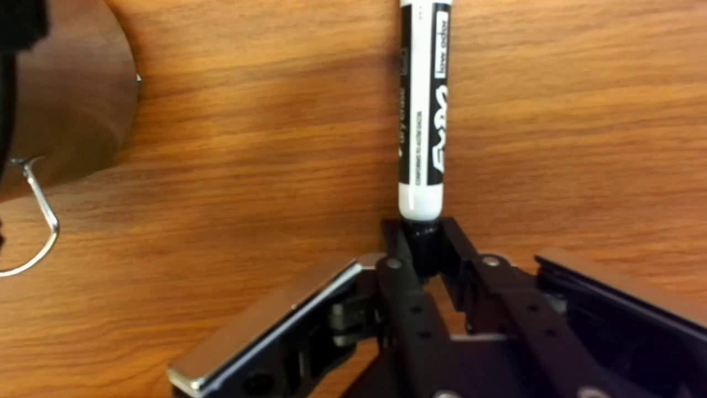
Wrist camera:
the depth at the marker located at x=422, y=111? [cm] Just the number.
14.8
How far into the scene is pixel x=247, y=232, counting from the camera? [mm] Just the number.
187
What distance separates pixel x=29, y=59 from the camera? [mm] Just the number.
113
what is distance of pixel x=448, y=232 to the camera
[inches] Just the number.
6.0
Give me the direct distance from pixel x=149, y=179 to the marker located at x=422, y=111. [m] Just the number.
0.124
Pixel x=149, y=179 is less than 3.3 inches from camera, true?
Nope.
